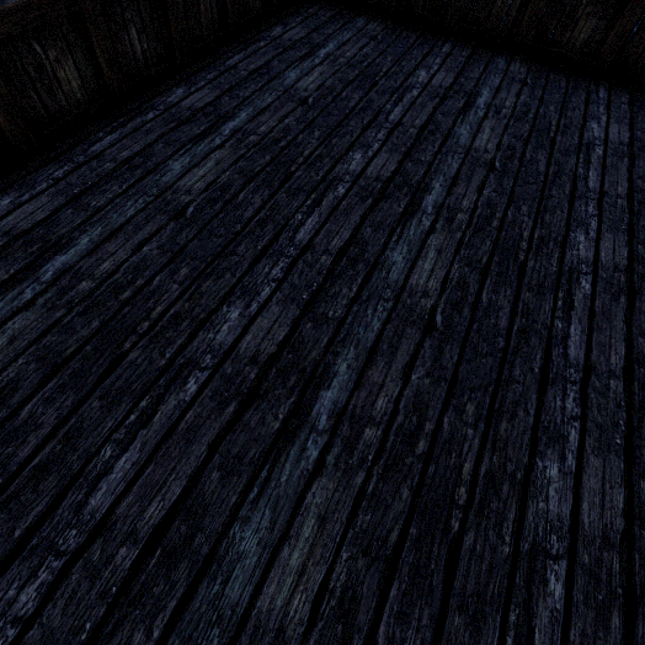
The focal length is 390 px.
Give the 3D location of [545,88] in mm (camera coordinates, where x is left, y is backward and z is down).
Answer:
(-2729, -4630, -2881)

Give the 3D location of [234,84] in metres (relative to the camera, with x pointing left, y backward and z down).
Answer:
(0.95, -4.04, -2.57)

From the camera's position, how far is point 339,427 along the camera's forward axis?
2184 mm

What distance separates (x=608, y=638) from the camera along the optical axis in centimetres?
181

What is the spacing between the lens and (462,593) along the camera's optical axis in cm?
184

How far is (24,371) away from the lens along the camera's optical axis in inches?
86.1

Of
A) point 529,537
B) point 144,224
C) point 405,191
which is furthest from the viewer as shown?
point 405,191

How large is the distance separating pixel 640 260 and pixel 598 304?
2.36 ft

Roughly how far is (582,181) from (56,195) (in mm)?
4538

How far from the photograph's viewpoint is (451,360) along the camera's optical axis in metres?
2.47

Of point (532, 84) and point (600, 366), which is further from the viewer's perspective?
point (532, 84)

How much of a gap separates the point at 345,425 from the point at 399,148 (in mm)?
2728

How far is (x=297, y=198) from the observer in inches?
124

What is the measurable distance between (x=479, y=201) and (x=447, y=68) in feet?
8.23

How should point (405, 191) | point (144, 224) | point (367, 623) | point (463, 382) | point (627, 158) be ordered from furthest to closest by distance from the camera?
point (627, 158), point (405, 191), point (144, 224), point (463, 382), point (367, 623)

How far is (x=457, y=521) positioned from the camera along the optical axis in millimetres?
1995

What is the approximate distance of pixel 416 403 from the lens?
90.5 inches

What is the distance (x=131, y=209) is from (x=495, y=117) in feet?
12.4

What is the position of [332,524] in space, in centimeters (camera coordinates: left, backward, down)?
(-5, -194, 94)

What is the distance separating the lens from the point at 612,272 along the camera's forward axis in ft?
9.86

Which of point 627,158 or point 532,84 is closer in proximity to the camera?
point 627,158

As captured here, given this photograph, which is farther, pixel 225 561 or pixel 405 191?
pixel 405 191

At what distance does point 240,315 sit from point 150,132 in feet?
7.19
